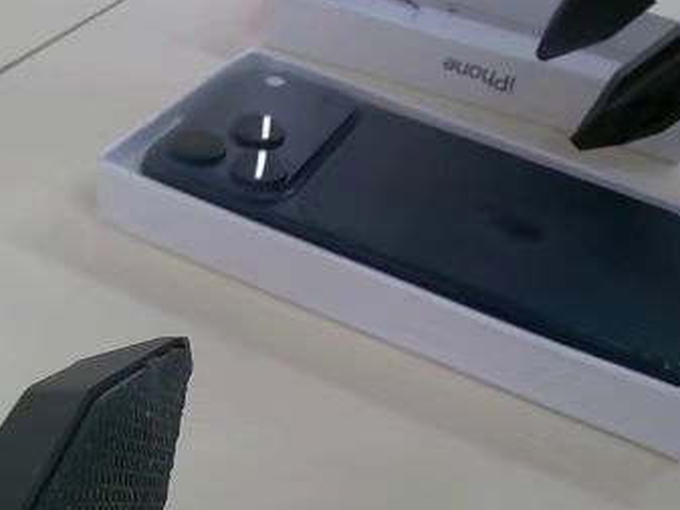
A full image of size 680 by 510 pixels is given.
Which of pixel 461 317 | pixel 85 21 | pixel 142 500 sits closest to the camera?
pixel 142 500

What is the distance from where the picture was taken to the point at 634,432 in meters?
0.193

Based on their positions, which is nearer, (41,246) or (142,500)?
(142,500)

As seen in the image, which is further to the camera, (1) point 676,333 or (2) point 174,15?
(2) point 174,15

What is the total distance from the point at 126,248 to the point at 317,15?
152 millimetres

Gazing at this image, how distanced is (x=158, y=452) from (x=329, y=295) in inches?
4.60

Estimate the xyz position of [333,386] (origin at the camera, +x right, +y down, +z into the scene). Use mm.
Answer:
(-1, 33, 197)

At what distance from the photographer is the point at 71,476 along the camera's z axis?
0.069 meters

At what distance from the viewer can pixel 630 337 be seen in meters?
0.195

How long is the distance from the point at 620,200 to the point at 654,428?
8.7 centimetres

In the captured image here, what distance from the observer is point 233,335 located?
0.204 meters

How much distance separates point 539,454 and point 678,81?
13.7 centimetres

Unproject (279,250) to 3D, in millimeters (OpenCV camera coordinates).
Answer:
(-15, -1, 206)

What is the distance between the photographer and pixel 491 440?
0.628ft

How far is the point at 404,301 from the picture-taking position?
0.650ft

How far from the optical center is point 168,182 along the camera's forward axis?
0.215 m

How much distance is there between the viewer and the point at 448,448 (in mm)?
188
